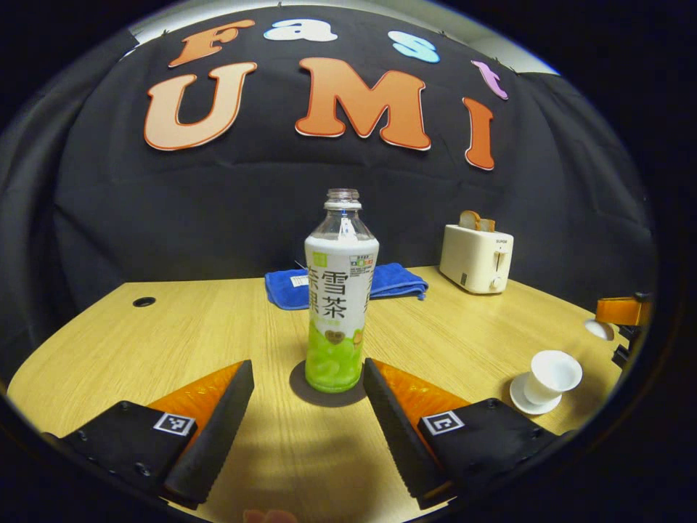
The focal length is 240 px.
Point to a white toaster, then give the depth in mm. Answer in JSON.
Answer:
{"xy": [475, 258], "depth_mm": 471}

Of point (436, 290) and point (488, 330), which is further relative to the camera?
point (436, 290)

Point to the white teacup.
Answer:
(552, 374)

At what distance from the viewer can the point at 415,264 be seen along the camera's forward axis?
0.682 metres

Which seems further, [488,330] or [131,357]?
[488,330]

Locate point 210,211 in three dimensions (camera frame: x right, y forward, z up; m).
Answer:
(-0.308, 0.447, 0.132)

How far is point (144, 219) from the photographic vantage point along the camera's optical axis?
382 millimetres

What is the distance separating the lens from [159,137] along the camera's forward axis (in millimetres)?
330

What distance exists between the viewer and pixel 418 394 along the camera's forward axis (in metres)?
0.101

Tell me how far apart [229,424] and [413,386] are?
101 millimetres

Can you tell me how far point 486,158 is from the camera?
2.056ft

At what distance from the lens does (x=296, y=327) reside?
0.348 metres

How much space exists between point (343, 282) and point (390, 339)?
190mm

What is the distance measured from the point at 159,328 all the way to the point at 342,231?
348 mm

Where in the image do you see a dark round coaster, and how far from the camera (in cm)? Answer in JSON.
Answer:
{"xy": [306, 392], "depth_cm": 21.0}

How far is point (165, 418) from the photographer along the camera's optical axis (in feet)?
0.162

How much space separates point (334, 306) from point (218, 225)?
1.380ft

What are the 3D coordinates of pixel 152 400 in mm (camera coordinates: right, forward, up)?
(-199, 135, -173)

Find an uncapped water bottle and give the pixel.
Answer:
(341, 290)

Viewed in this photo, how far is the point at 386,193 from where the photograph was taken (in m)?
0.566

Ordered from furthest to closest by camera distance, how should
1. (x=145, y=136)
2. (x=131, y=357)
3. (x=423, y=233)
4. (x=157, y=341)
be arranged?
(x=423, y=233)
(x=145, y=136)
(x=157, y=341)
(x=131, y=357)

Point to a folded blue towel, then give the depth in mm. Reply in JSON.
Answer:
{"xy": [397, 280], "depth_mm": 493}
